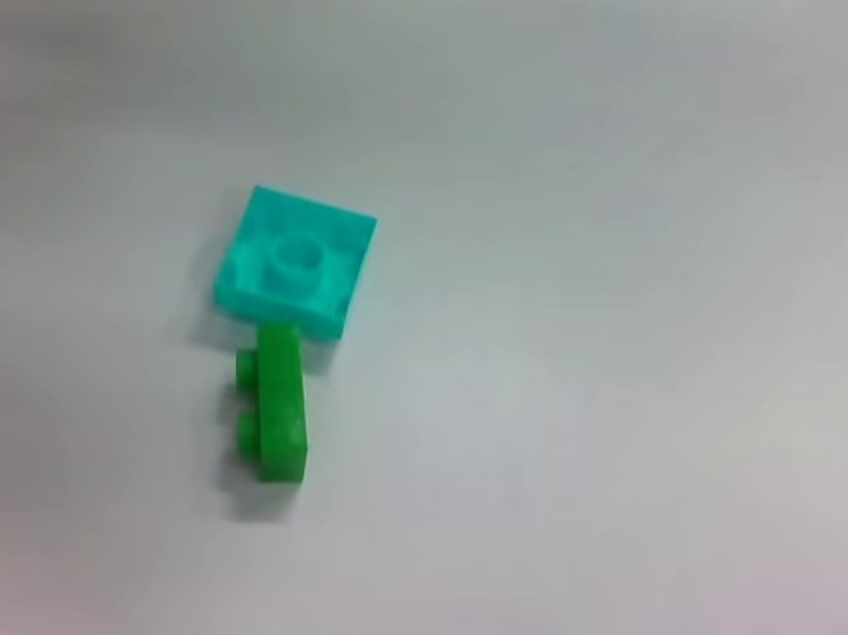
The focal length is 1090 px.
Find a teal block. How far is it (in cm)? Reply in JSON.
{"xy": [297, 252], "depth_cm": 26.0}
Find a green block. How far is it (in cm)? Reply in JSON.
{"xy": [269, 373], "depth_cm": 23.0}
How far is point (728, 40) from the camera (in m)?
0.339
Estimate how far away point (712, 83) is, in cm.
32.6
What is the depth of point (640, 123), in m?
0.312
